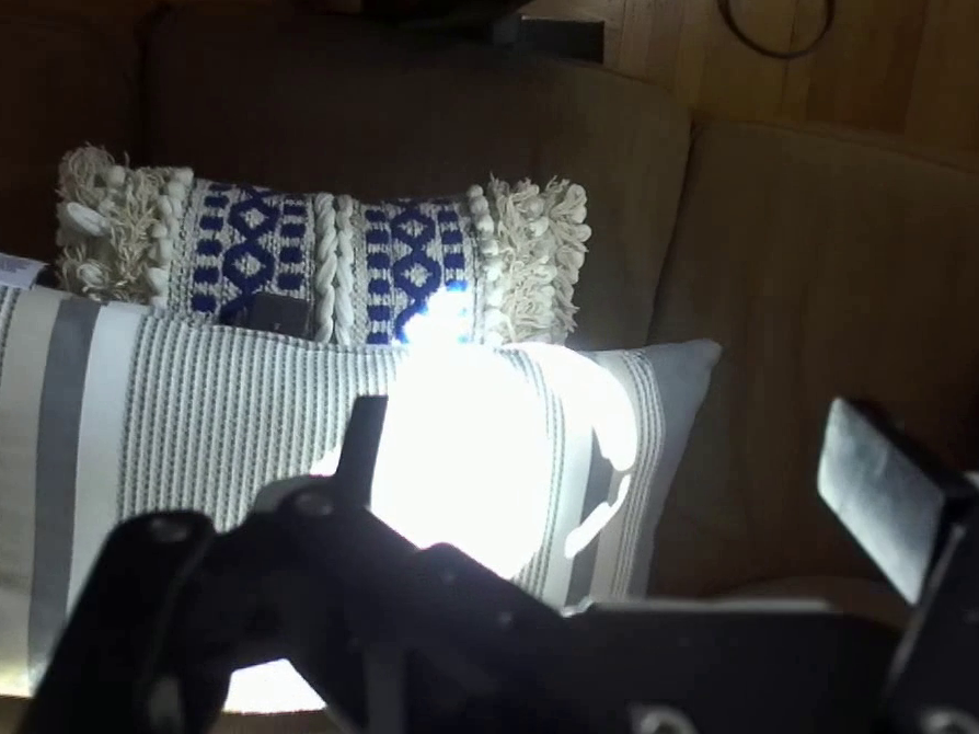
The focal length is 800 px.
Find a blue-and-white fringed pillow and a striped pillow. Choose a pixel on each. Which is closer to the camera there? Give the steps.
Blue-and-white fringed pillow: pixel (436, 270), depth ≈ 68.2 cm
Striped pillow: pixel (52, 414), depth ≈ 49.6 cm
Depths: 49.6 < 68.2
Closer to the camera: striped pillow
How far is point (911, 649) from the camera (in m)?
0.079
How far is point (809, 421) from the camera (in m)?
0.964
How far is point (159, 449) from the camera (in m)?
0.508
